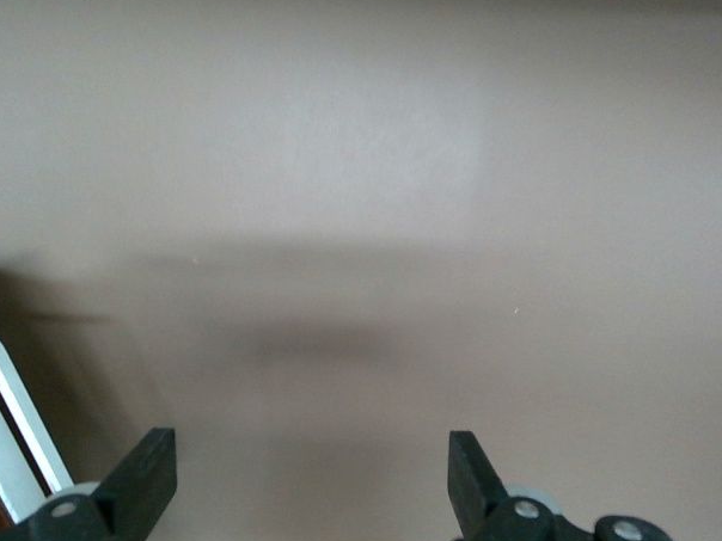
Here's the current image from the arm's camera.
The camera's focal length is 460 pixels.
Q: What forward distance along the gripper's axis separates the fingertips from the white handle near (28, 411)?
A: 167 millimeters
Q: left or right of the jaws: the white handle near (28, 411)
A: left
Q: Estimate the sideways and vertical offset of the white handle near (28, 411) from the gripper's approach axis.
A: left by 220 millimeters, down by 84 millimeters
